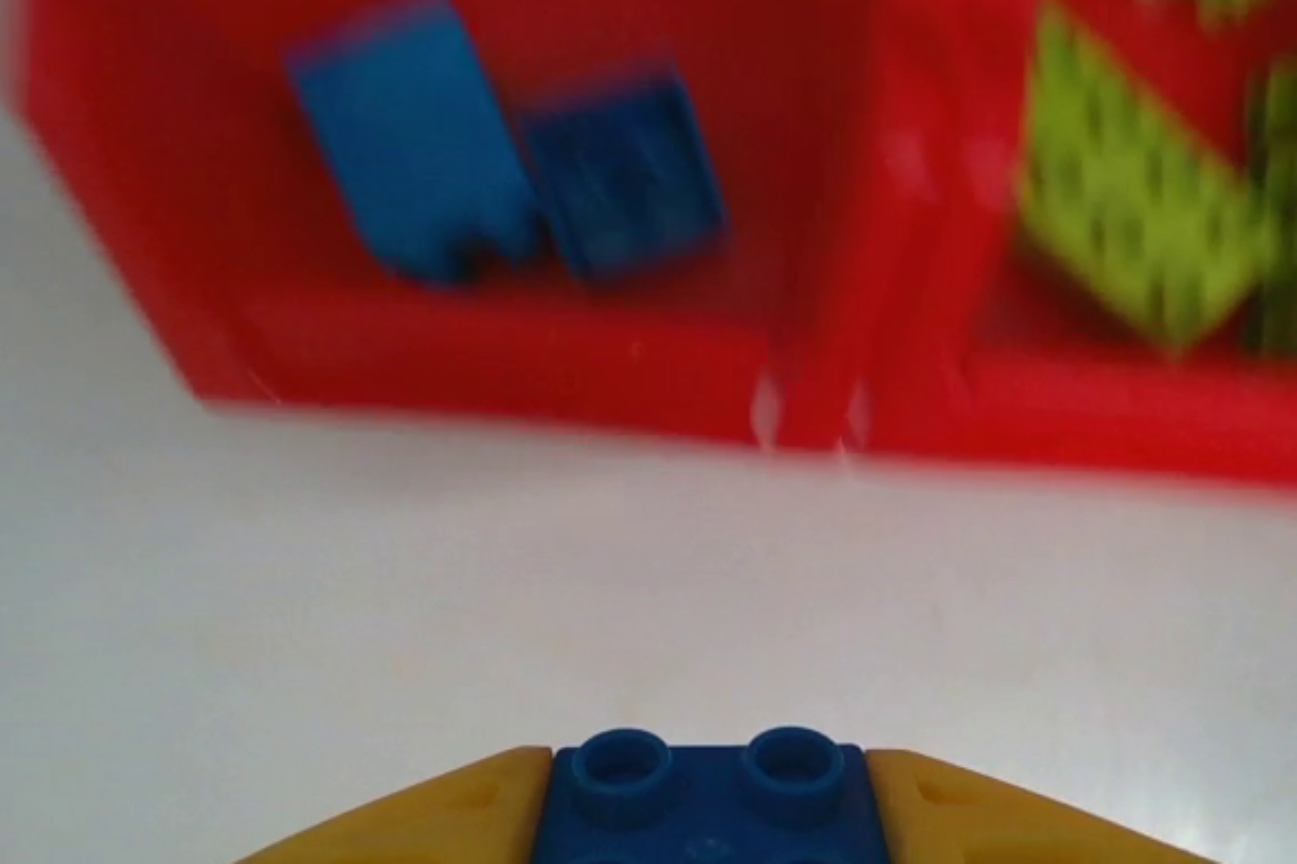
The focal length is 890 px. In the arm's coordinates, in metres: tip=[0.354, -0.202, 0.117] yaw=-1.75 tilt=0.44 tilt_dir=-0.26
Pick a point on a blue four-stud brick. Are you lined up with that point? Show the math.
Blue four-stud brick: pixel (707, 842)
Going straight down, the gripper lands at: (711, 798)
Gap right in the picture ≈ -0.001 m
Gap up in the picture ≈ 0.005 m (measured in the arm's xy plane; from this camera angle, the point appears below the landing spot)
Picture right, in the arm's axes = (cos(yaw), sin(yaw)) = (cos(-1.75), sin(-1.75)) = (-0.178, -0.984)
Picture up, in the arm's axes = (-sin(yaw), cos(yaw)) = (0.984, -0.178)
Move = gap right * picture right + gap up * picture up = -0.001 * (-0.178, -0.984) + 0.005 * (0.984, -0.178) = (0.005, 0.000) m
Goal = tip + move = (0.354, -0.202) + (0.005, 0.000) = (0.359, -0.202) m
Distance to move = sqrt(0.005^2 + 0.000^2) = 0.005 m
Lined up (within 0.02 m)? 0.005 < 0.02, so yes
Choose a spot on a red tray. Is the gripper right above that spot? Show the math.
Red tray: pixel (539, 371)
Going straight down, the gripper lands at: (711, 798)
Gap right in the picture ≈ -0.026 m
Gap up in the picture ≈ 0.051 m
Picture right, in the arm's axes = (cos(yaw), sin(yaw)) = (cos(-1.75), sin(-1.75)) = (-0.178, -0.984)
Picture up, in the arm's axes = (-sin(yaw), cos(yaw)) = (0.984, -0.178)
Move = gap right * picture right + gap up * picture up = -0.026 * (-0.178, -0.984) + 0.051 * (0.984, -0.178) = (0.055, 0.017) m
Goal = tip + move = (0.354, -0.202) + (0.055, 0.017) = (0.409, -0.185) m
Distance to move = sqrt(0.055^2 + 0.017^2) = 0.058 m
Lined up (within 0.02 m)? 0.058 >= 0.02, so no
